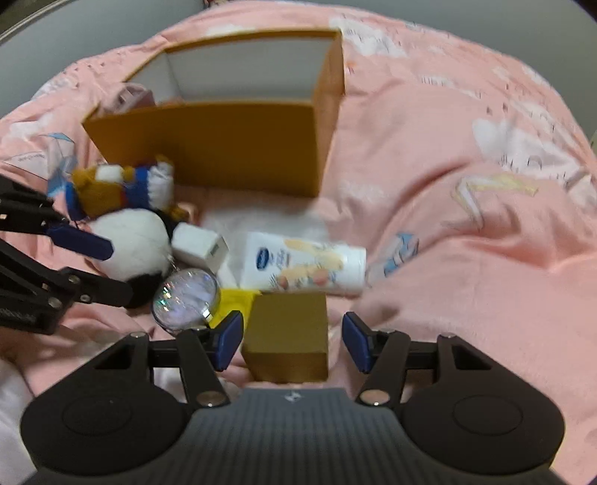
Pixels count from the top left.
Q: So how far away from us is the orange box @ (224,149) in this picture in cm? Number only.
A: 25.8
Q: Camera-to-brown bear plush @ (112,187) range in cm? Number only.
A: 23.1
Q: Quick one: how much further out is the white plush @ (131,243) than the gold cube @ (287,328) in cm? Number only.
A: 3.4
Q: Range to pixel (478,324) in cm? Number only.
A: 11.7
